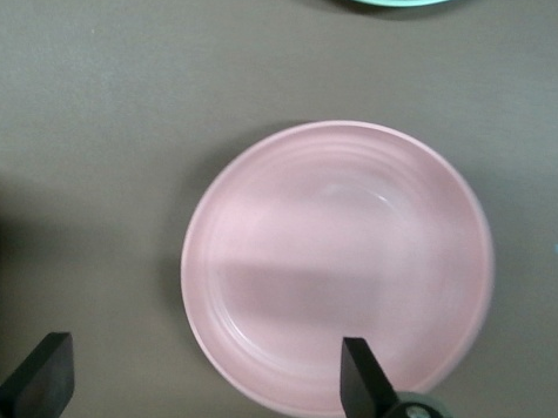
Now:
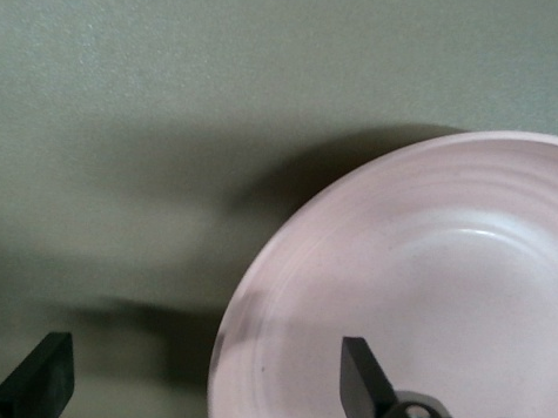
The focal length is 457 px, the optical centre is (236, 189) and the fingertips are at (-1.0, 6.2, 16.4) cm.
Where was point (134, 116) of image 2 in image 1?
[132, 126]
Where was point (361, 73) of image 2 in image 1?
[261, 93]
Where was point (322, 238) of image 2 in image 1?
[241, 191]
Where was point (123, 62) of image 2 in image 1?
[125, 96]
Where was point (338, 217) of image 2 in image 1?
[249, 177]
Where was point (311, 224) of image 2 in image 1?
[232, 181]
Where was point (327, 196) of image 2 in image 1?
[237, 163]
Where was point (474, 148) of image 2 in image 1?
[321, 131]
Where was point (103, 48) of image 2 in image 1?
[114, 89]
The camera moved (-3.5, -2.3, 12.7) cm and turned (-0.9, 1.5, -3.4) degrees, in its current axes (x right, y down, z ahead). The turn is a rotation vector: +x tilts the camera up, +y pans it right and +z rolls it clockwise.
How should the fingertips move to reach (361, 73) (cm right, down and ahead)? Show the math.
Match in image 1: (261, 93)
Lens distortion: small
Without the rotation = (261, 93) rotated by (0.9, -1.5, 3.4) degrees = (255, 87)
Shift in x = 255 − 361 = -106 px
Pixels from centre = 255 − 236 = 19 px
Depth = (focal length × move right − pixels from centre × move ahead) ÷ shift = (457 × (-3.5) − 19 × 12.7) ÷ (-106) = (-1599.5 − 241.3) ÷ (-106) = -1840.8 ÷ (-106) = 17.4 cm
Right of the camera = (x − centre x) × depth ÷ focal length = (361 − 236) × 17.4 ÷ 457 = 4.8 cm
Down from the camera = (y − centre y) × depth ÷ focal length = (73 − 189) × 17.4 ÷ 457 = -4.4 cm
Offset = (right, down, depth) − fingertips = (4.8, -4.4, 17.4) − (-1.0, 6.2, 16.4) = (5.8, -10.6, 1.0) cm
Between the fingers? no
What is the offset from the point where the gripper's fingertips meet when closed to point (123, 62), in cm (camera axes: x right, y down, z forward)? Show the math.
Match in image 1: (125, 96)
Lens distortion: small
Without the rotation = (125, 96) rotated by (0.9, -1.5, 3.4) degrees = (118, 81)
Shift in y = 81 − 62 = 19 px
Pixels from centre = 81 − 189 = -108 px
Depth = (focal length × move down − pixels from centre × move ahead) ÷ shift = (457 × (-2.3) − (-108) × 12.7) ÷ 19 = (-1051.1 − (-1371.6)) ÷ 19 = 320.5 ÷ 19 = 16.9 cm
Right of the camera = (x − centre x) × depth ÷ focal length = (123 − 236) × 16.9 ÷ 457 = -4.2 cm
Down from the camera = (y − centre y) × depth ÷ focal length = (62 − 189) × 16.9 ÷ 457 = -4.7 cm
Offset = (right, down, depth) − fingertips = (-4.2, -4.7, 16.9) − (-1.0, 6.2, 16.4) = (-3.2, -10.9, 0.5) cm
Between the fingers? no
